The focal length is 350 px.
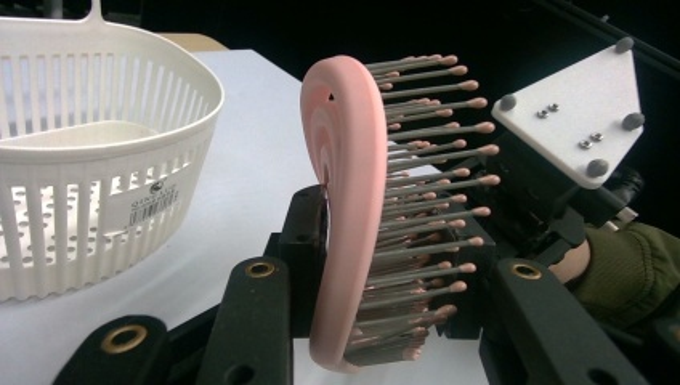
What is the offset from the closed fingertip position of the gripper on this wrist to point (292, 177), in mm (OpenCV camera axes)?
(-59, -24, 250)

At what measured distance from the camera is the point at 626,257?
26.2 centimetres

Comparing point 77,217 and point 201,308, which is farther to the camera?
point 201,308

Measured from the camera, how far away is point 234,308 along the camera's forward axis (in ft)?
0.196

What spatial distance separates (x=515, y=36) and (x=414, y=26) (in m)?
0.330

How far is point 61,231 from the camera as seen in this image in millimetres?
151

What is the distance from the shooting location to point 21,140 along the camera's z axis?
21.2 centimetres

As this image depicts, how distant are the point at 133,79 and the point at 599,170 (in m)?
0.282

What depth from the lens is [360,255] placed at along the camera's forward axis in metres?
0.065

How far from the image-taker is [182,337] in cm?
6.2

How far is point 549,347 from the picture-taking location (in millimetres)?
52

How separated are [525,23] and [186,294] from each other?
123.5 centimetres

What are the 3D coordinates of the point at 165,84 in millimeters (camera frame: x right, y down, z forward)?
(-125, -78, 249)

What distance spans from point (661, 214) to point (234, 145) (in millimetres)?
1275

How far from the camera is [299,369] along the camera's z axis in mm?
210

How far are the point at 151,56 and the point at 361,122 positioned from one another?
0.764 ft

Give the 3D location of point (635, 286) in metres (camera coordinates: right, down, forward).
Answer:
(0.221, 0.070, 0.258)

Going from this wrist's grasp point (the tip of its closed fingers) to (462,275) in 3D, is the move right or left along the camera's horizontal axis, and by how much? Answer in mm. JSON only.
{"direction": "right", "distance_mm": 19}

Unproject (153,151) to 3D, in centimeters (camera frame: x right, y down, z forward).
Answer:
(-8.5, -1.9, 15.7)

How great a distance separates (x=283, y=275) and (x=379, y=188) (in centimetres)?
2.6

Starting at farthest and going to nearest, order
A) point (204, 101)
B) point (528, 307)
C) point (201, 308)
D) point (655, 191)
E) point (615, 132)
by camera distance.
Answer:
point (655, 191)
point (204, 101)
point (201, 308)
point (615, 132)
point (528, 307)

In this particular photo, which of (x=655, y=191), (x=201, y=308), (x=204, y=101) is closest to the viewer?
(x=201, y=308)

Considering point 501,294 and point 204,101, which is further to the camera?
point 204,101

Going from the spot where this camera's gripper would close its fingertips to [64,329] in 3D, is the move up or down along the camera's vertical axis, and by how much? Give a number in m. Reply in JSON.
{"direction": "down", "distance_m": 0.062}

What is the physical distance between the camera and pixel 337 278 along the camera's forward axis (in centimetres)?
6.7

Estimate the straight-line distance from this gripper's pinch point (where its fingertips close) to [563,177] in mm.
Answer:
101

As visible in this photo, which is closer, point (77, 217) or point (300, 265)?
point (300, 265)
